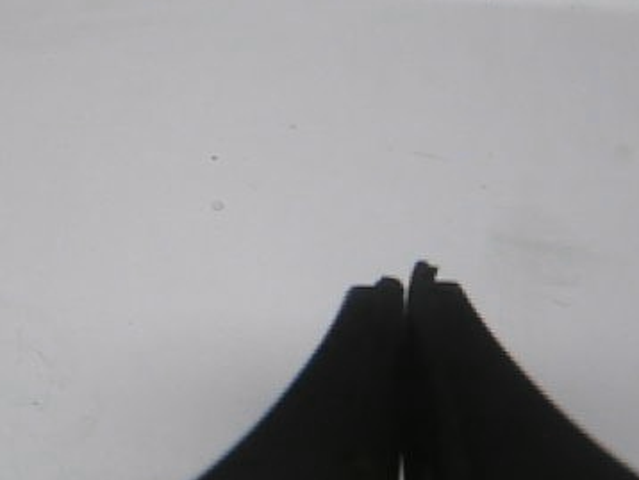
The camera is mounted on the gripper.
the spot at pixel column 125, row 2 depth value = 361 millimetres
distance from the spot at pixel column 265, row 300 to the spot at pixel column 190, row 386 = 40 millimetres
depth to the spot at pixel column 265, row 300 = 335 millimetres
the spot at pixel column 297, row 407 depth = 90 millimetres
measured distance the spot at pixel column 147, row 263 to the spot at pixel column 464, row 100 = 140 millimetres
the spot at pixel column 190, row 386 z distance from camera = 328 millimetres
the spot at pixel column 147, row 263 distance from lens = 338 millimetres
